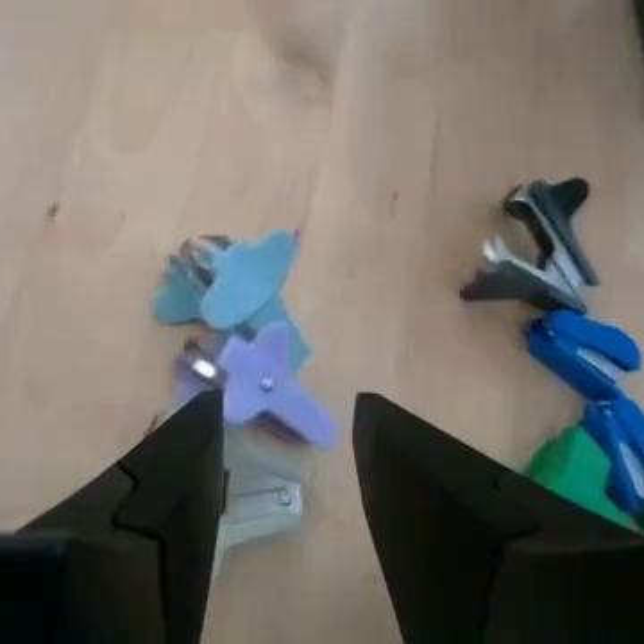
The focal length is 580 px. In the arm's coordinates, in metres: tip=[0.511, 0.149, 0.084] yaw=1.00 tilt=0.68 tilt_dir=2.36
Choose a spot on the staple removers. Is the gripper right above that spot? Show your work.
Staple removers: at (244, 340)
Spot straight below the gripper: (234, 453)
Error right in the picture ≈ -0.001 m
Error up in the picture ≈ 0.029 m
Picture right, in the arm's axes = (cos(yaw), sin(yaw)) = (cos(1.00), sin(1.00)) = (0.540, 0.841)
Picture up, in the arm's axes = (-sin(yaw), cos(yaw)) = (-0.841, 0.540)
Move = error right × picture right + error up × picture up = -0.001 × (0.540, 0.841) + 0.029 × (-0.841, 0.540) = (-0.025, 0.015) m
Goal = tip + move = (0.511, 0.149) + (-0.025, 0.015) = (0.486, 0.164) m
Distance to move = √((-0.025)² + 0.015²) = 0.029 m
Lined up (within 0.02 m)? 0.029 ≥ 0.02, so no
